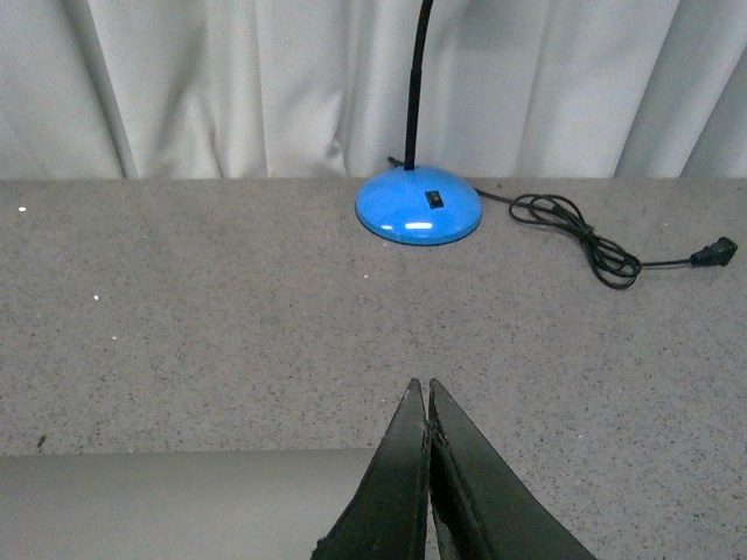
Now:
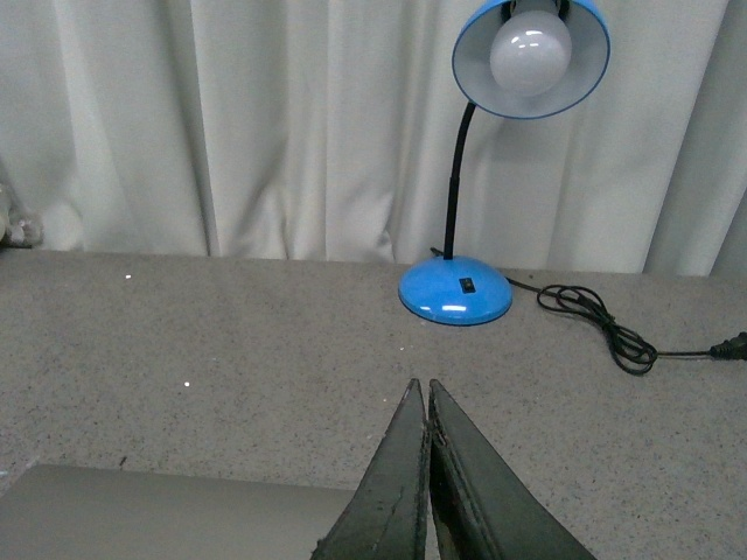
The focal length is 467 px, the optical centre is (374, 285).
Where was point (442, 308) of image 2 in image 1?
[406, 226]
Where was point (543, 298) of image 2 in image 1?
[515, 209]
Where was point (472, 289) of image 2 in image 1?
[440, 204]
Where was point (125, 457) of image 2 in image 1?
[44, 436]
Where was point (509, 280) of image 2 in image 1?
[477, 191]
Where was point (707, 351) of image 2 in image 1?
[687, 259]
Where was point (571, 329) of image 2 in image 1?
[547, 242]
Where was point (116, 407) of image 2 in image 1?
[25, 375]
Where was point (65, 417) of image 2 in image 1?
out of view
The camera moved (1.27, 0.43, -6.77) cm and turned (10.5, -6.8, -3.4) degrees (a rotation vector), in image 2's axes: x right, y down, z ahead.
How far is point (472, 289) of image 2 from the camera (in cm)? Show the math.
In image 1: (440, 204)
Lens distortion: small
With the camera's turn undone = (440, 204) rotated by (-10.5, 6.8, 3.4) degrees = (499, 295)
Disparity in x = 499 - 472 = 27 px
Pixels from centre = 499 - 374 = 125 px
Depth = (focal length · move right - pixels from centre · move ahead) / disparity = (467 · 1.27 - 125 · (-6.77)) / 27 = (593.09 - (-846.25)) / 27 = 1439.34 / 27 = 53.3 cm
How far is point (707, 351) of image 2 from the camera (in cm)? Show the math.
In image 1: (687, 259)
Lens distortion: small
With the camera's turn undone = (687, 259) rotated by (-10.5, 6.8, 3.4) degrees = (777, 369)
Disparity in x = 777 - 707 = 70 px
Pixels from centre = 777 - 374 = 403 px
Depth = (focal length · move right - pixels from centre · move ahead) / disparity = (467 · 1.27 - 403 · (-6.77)) / 70 = (593.09 - (-2728.31)) / 70 = 3321.4 / 70 = 47.4 cm
